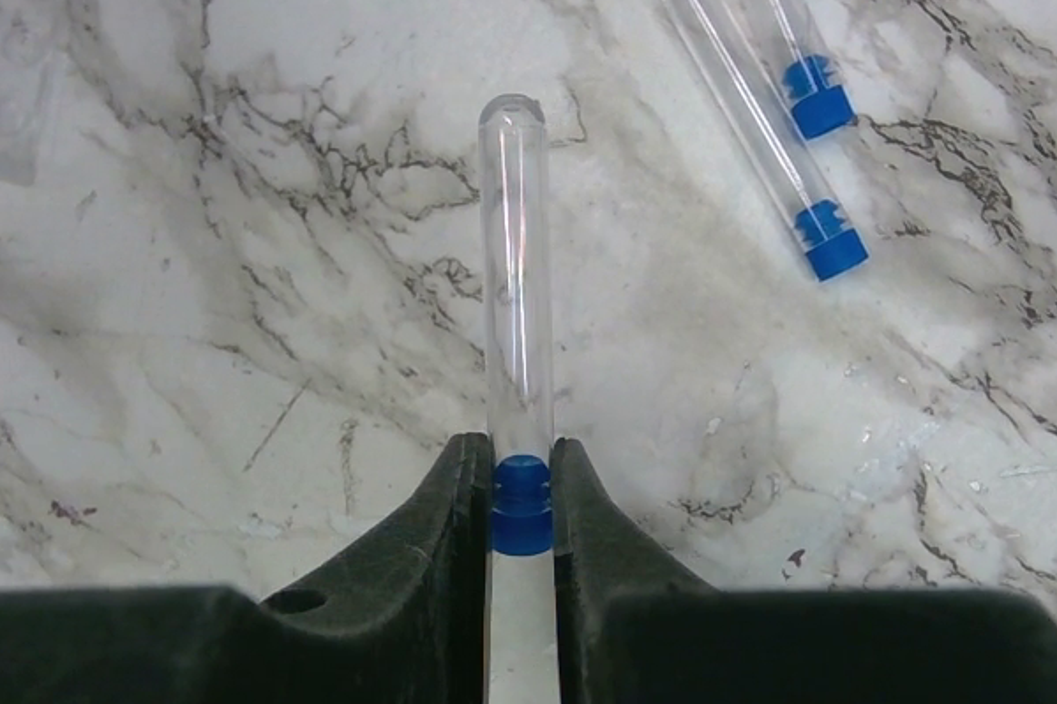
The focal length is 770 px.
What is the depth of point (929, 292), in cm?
18.5
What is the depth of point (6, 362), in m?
0.217
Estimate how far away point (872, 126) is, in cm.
18.5
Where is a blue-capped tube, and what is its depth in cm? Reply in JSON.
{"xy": [793, 52], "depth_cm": 18.0}
